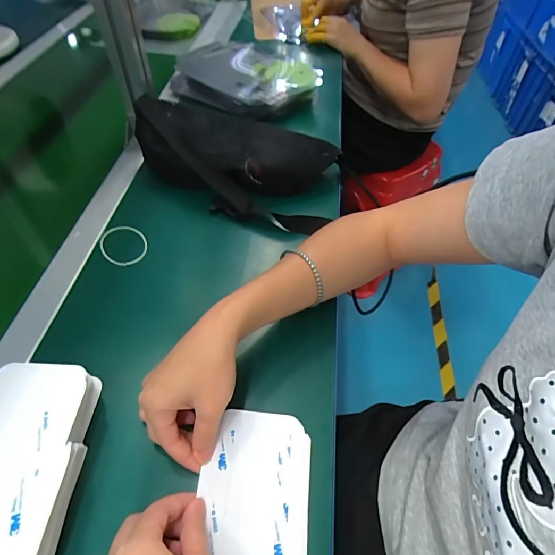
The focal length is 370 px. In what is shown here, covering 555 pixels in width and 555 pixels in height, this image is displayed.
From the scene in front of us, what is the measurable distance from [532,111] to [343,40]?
4.299 feet

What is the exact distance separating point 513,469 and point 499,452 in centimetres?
1.4

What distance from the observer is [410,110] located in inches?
28.74

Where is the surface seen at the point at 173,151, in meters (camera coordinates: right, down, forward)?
(-0.136, -0.164, 0.483)

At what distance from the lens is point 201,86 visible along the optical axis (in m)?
0.63

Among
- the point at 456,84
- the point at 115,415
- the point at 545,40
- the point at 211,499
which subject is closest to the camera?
the point at 211,499

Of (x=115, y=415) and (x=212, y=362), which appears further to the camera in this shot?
(x=115, y=415)

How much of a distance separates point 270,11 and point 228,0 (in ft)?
0.34

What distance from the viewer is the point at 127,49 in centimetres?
46.3

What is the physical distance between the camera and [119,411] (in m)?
0.34

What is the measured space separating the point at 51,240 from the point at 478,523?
87.6cm

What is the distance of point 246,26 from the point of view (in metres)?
0.85

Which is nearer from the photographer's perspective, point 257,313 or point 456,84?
point 257,313

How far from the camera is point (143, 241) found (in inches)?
17.99

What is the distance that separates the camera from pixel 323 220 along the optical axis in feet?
1.56

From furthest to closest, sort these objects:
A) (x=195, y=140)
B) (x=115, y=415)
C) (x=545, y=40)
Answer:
(x=545, y=40) > (x=195, y=140) > (x=115, y=415)

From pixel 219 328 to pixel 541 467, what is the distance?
0.22m

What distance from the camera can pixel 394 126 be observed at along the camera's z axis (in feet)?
2.90

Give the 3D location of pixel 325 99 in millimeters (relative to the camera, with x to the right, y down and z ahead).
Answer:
(87, -326, 680)

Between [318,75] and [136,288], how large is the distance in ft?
1.58

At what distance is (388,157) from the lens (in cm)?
94.4

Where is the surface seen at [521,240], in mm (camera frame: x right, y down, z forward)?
(170, -26, 261)

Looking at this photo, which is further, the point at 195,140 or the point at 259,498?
the point at 195,140
